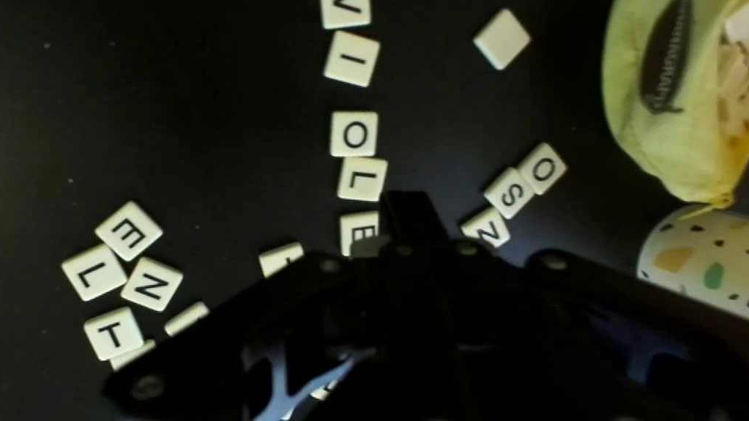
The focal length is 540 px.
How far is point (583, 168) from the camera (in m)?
0.26
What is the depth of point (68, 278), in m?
0.22
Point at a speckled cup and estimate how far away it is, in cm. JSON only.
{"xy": [709, 251], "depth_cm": 24.8}
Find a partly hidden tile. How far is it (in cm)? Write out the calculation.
Position in the image: (94, 272)
Opposite edges: (71, 283), (118, 260)
Size in the image = sqrt((118 - 71)^2 + (283 - 260)^2) = 52 px
True size: about 2.0 cm
Distance = focal length * true size / size in the image = 540 * 2.0 / 52 = 20.8 cm
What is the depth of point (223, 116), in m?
0.21
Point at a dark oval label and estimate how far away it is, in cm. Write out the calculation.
Position in the image: (670, 37)
Opposite edges: (659, 113), (670, 2)
Size in the image = sqrt((670 - 659)^2 + (113 - 2)^2) = 112 px
True size: about 4.5 cm
Distance = focal length * true size / size in the image = 540 * 4.5 / 112 = 21.7 cm
